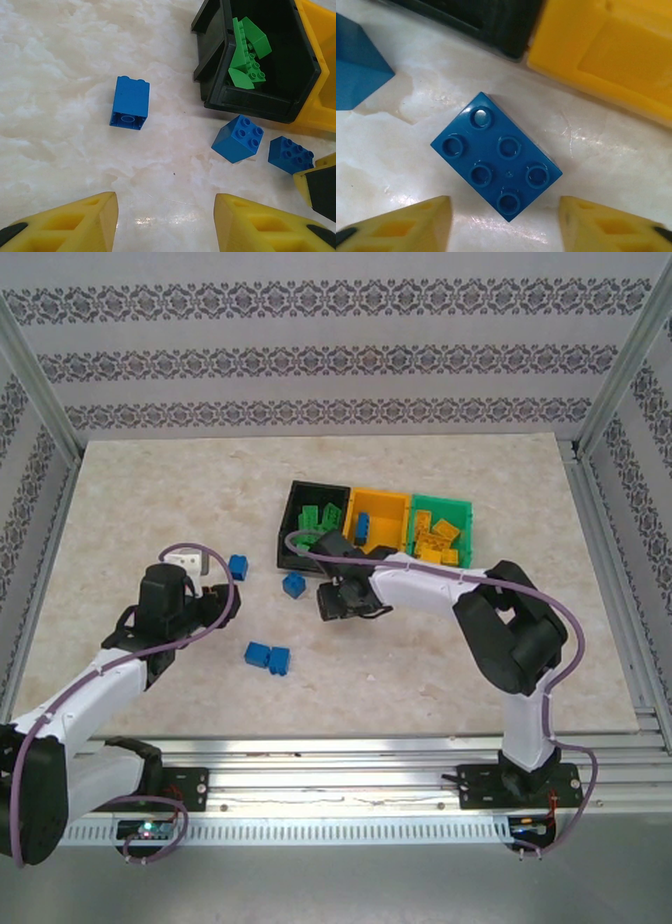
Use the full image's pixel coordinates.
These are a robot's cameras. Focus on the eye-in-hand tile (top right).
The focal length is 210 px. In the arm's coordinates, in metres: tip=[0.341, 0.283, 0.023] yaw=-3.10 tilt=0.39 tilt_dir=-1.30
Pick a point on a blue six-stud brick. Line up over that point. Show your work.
Blue six-stud brick: pixel (496, 162)
Going straight down, the gripper lands at: (505, 206)
Error right in the picture ≈ -0.002 m
Error up in the picture ≈ 0.022 m
Picture right, in the arm's axes = (cos(yaw), sin(yaw)) = (cos(-3.10), sin(-3.10)) = (-0.999, -0.042)
Picture up, in the arm's axes = (-sin(yaw), cos(yaw)) = (0.042, -0.999)
Move = error right × picture right + error up × picture up = -0.002 × (-0.999, -0.042) + 0.022 × (0.042, -0.999) = (0.003, -0.022) m
Target = tip + move = (0.341, 0.283) + (0.003, -0.022) = (0.344, 0.261) m
Length of the move = √(0.003² + (-0.022)²) = 0.022 m
Lined up to begin with (within 0.02 m)? 0.022 ≥ 0.02, so no
